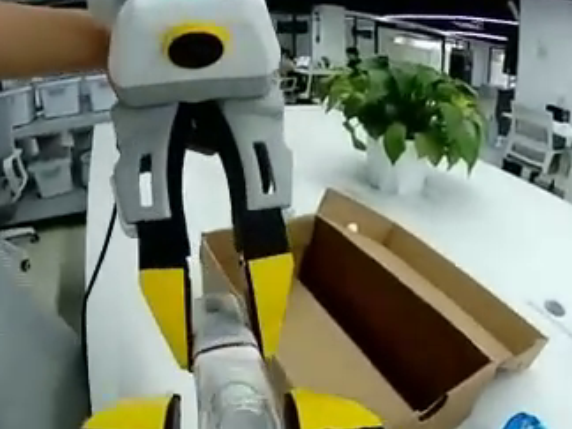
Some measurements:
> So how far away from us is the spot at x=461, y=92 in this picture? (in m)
0.686 m.
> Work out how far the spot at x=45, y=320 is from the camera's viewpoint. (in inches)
12.2 in.
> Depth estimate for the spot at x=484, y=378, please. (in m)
0.239 m.
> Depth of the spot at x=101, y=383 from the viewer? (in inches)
11.9 in.
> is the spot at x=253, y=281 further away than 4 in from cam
Yes.
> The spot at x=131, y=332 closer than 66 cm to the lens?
Yes.
